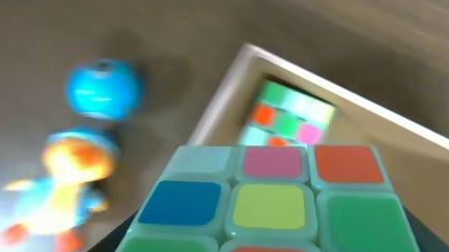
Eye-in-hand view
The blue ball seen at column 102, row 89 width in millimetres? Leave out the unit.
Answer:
68
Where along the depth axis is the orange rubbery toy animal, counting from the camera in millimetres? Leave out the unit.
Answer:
300
